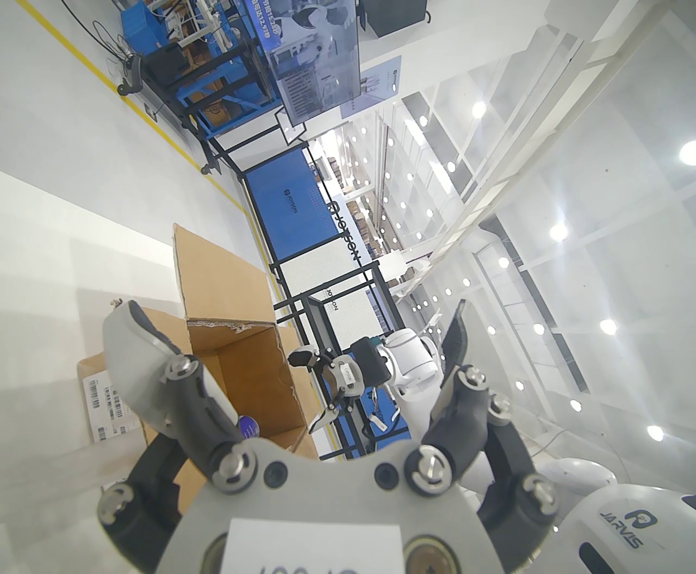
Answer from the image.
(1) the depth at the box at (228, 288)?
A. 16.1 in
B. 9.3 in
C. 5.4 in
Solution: A
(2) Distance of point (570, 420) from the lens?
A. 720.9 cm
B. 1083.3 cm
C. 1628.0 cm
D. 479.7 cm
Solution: D
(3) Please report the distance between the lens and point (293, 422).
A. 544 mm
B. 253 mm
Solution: A
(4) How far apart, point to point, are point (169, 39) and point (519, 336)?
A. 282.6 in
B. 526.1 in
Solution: A
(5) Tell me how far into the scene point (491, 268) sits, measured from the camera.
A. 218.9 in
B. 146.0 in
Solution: A
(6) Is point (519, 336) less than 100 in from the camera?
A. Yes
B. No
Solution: B
